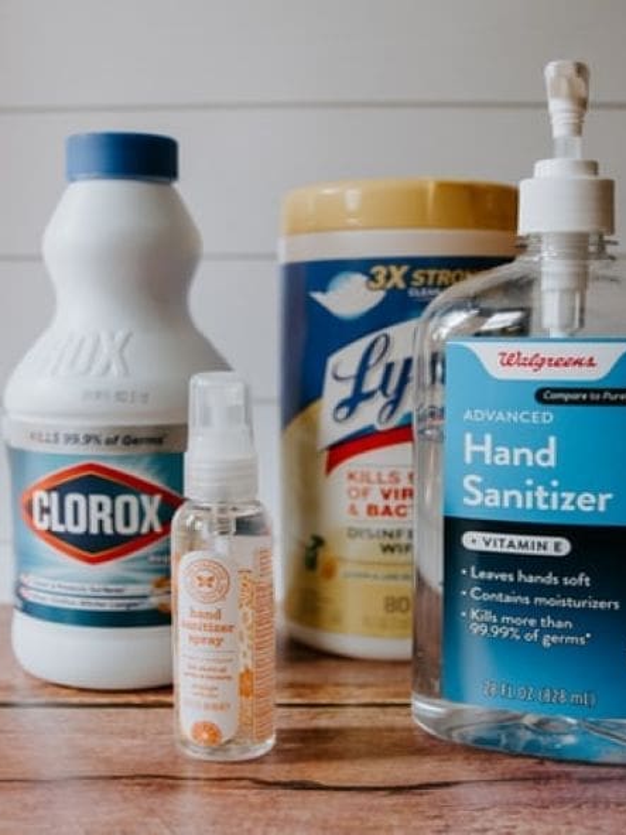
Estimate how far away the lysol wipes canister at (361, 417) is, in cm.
63.9
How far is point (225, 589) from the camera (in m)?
0.520
